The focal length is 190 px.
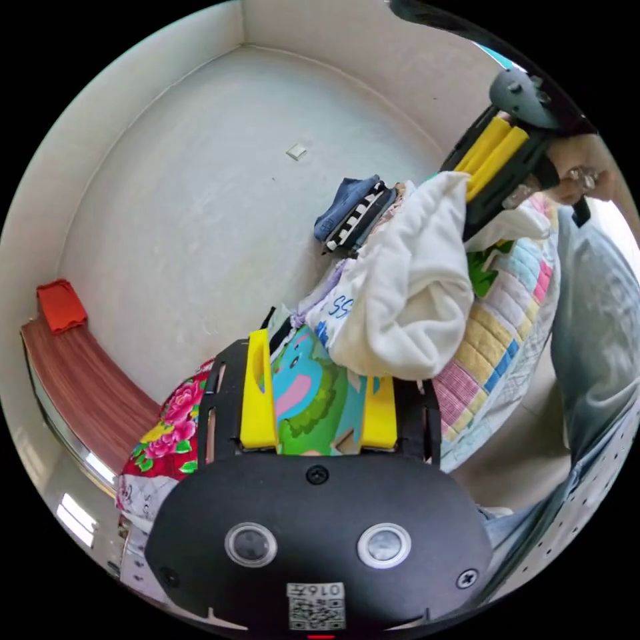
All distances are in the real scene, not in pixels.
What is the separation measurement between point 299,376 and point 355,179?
1.147 m

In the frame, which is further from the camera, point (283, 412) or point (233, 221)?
point (233, 221)

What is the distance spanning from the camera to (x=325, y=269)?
1.328 meters

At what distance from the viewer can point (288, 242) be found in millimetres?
1240

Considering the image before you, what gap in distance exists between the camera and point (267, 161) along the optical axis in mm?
1020

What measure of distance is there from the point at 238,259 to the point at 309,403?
1.176m

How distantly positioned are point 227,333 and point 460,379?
1446 mm

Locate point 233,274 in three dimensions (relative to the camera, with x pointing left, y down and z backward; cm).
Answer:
(64.4, -37.5, -122.7)

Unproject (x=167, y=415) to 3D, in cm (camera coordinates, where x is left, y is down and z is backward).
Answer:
(85.6, 48.9, -75.2)

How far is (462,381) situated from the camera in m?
0.215

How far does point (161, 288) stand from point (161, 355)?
0.567m

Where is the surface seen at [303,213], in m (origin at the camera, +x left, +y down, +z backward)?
(0.143, -0.803, -1.195)

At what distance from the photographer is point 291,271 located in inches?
51.15

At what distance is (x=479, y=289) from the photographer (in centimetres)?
21.3

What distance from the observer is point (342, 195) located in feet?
3.274

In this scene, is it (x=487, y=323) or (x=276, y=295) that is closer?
(x=487, y=323)

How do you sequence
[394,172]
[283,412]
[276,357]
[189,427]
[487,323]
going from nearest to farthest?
1. [487,323]
2. [283,412]
3. [189,427]
4. [276,357]
5. [394,172]

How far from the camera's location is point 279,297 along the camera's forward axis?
4.377 feet

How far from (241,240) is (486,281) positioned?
1.370 meters

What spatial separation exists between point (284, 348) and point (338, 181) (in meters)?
1.257

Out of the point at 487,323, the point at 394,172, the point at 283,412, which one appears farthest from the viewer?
the point at 394,172

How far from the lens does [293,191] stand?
113.1 centimetres

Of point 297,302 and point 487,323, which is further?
point 297,302
